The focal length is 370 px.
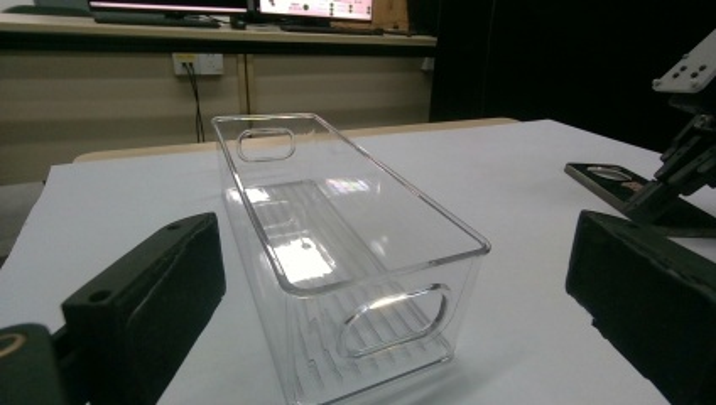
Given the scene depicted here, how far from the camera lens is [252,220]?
172 millimetres

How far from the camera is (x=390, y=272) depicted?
0.147 metres

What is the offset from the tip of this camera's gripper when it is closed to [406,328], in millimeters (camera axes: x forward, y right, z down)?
(92, 17, 64)

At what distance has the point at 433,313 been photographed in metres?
0.183

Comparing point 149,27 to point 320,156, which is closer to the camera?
point 320,156

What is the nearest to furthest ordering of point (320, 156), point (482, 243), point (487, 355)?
point (482, 243) → point (487, 355) → point (320, 156)

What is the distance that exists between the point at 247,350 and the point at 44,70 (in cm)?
138.8

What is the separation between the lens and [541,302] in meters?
0.247

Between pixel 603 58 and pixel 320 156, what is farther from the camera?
pixel 603 58

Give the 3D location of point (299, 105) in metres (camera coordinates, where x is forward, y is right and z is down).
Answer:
(1.686, -0.263, -0.445)

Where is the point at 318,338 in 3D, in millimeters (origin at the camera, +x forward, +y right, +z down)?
(148, -16, 55)

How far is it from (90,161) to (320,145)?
1.020 ft

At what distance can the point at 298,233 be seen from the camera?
1.001 ft

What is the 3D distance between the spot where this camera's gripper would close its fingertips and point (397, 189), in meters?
0.127

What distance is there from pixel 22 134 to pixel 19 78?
173 mm

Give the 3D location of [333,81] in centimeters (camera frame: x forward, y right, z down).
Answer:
(173.0, -11.0, -56.8)

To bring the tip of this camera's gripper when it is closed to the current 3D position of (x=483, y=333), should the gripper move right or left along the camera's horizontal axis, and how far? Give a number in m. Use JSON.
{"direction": "right", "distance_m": 0.066}

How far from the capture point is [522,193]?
0.411 m

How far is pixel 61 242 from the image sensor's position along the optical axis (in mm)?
279

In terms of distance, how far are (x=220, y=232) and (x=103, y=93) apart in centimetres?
125.3

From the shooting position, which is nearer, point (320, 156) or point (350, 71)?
point (320, 156)

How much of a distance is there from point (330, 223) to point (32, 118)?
1344 millimetres

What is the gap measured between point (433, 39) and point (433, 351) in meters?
2.021

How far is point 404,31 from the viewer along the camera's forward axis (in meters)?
2.232

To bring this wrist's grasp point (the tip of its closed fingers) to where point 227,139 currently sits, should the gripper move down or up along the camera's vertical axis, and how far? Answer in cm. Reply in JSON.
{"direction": "up", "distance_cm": 6.4}

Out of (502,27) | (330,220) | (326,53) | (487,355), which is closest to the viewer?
(487,355)

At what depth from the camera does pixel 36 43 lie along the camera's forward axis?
824mm
